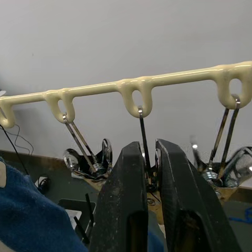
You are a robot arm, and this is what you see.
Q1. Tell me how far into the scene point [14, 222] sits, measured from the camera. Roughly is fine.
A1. 8 in.

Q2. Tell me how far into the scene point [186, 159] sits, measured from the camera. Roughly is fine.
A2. 3 in.

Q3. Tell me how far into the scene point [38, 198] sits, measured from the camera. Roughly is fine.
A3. 9 in.

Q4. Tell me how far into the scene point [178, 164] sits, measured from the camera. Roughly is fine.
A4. 3 in.

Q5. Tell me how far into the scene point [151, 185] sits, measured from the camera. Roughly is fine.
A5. 4 in.

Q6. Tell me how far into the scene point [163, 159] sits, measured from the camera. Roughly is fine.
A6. 3 in.

